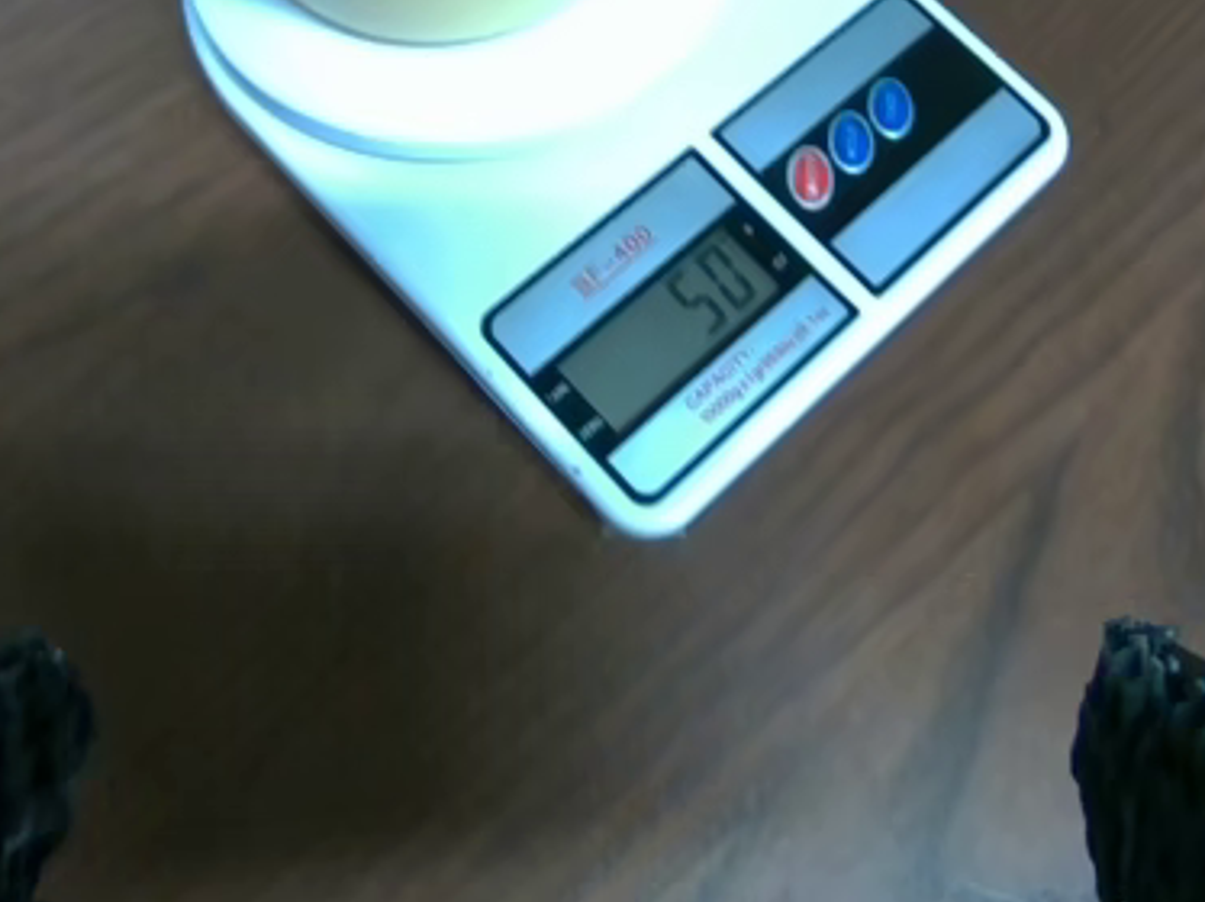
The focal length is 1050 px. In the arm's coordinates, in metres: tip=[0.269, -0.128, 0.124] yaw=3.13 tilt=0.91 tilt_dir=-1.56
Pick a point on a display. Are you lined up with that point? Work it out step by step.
Display: pixel (707, 294)
Going straight down, the gripper lands at: (601, 778)
Gap right in the picture ≈ 0.023 m
Gap up in the picture ≈ 0.099 m
Picture right, in the arm's axes = (cos(yaw), sin(yaw)) = (cos(3.13), sin(3.13)) = (-1.000, 0.012)
Picture up, in the arm's axes = (-sin(yaw), cos(yaw)) = (-0.012, -1.000)
Move = gap right * picture right + gap up * picture up = 0.023 * (-1.000, 0.012) + 0.099 * (-0.012, -1.000) = (-0.024, -0.099) m
New position = tip + move = (0.269, -0.128) + (-0.024, -0.099) = (0.245, -0.227) m
Distance to move = sqrt((-0.024)^2 + (-0.099)^2) = 0.102 m
Lined up (within 0.02 m)? 0.102 >= 0.02, so no
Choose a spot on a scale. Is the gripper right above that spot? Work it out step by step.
Scale: pixel (665, 188)
Going straight down, the gripper lands at: (601, 778)
Gap right in the picture ≈ 0.014 m
Gap up in the picture ≈ 0.125 m
Picture right, in the arm's axes = (cos(yaw), sin(yaw)) = (cos(3.13), sin(3.13)) = (-1.000, 0.012)
Picture up, in the arm's axes = (-sin(yaw), cos(yaw)) = (-0.012, -1.000)
Move = gap right * picture right + gap up * picture up = 0.014 * (-1.000, 0.012) + 0.125 * (-0.012, -1.000) = (-0.015, -0.125) m
New position = tip + move = (0.269, -0.128) + (-0.015, -0.125) = (0.254, -0.253) m
Distance to move = sqrt((-0.015)^2 + (-0.125)^2) = 0.126 m
Lined up (within 0.02 m)? 0.126 >= 0.02, so no
